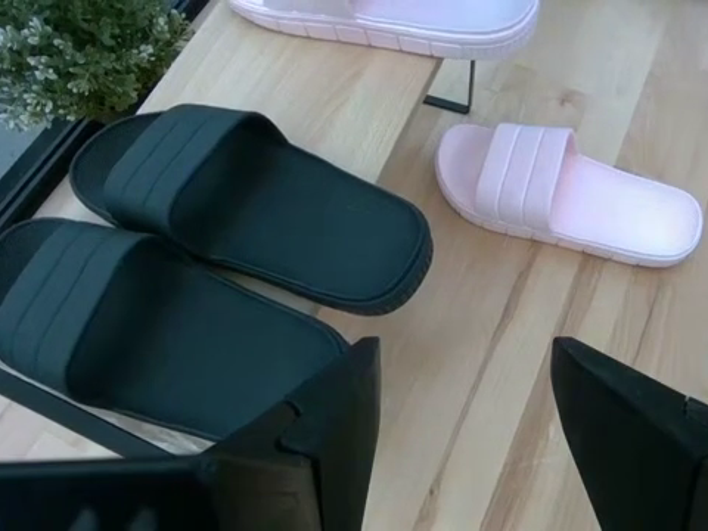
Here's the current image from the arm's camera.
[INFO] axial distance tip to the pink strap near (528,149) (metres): 0.342
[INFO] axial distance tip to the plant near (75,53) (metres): 0.300
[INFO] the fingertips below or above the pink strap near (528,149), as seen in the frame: below
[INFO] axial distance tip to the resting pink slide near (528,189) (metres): 0.319
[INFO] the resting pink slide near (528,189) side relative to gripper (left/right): right
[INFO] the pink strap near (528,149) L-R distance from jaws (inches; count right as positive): 3.3
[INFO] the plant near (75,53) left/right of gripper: left
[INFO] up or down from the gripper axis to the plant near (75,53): up
